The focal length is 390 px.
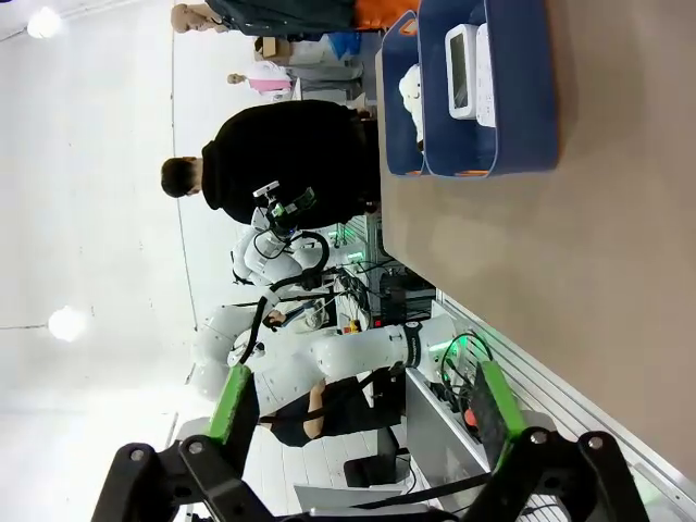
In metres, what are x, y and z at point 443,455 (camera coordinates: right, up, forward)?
(0.279, -0.551, 1.053)

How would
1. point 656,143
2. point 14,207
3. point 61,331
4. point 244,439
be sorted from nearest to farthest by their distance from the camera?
point 244,439
point 656,143
point 14,207
point 61,331

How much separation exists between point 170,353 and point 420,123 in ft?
16.81

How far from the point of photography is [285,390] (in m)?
0.97

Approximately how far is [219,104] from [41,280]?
3280mm

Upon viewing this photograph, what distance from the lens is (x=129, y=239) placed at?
4406mm

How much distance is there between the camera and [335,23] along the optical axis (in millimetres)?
1759

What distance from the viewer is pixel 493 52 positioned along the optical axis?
34.4cm

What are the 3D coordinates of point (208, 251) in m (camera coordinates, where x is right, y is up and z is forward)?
(-1.790, 0.210, 4.828)

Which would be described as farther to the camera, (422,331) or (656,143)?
(422,331)

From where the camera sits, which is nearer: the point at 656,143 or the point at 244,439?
the point at 244,439

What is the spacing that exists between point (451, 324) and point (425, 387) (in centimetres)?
25.5

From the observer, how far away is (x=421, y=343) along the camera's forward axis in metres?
1.04

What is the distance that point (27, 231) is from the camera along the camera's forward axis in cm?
383.5

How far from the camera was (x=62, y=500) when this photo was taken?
2567 millimetres

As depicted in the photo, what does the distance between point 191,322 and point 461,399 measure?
180.60 inches

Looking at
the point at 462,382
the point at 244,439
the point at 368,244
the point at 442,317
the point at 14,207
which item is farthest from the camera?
the point at 14,207

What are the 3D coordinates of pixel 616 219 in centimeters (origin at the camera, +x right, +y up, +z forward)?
(26.6, 4.9, 32.8)

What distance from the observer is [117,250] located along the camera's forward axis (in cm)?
436.5

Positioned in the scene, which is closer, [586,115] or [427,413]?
[586,115]

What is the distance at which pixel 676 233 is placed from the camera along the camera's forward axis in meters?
0.25

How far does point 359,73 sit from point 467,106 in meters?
5.37

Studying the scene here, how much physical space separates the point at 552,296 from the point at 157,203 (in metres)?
4.89
